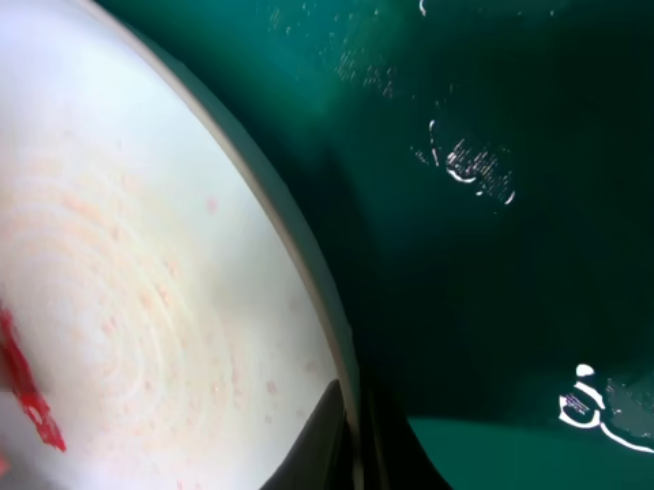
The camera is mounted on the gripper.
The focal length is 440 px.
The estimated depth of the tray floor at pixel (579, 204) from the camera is 2.8 inches.
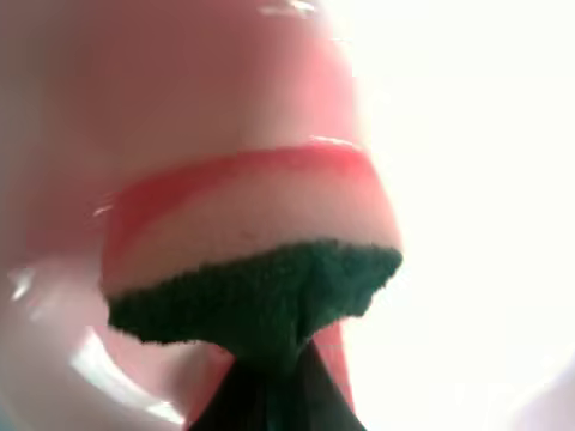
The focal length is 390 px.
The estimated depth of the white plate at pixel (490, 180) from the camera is 3.8 inches.
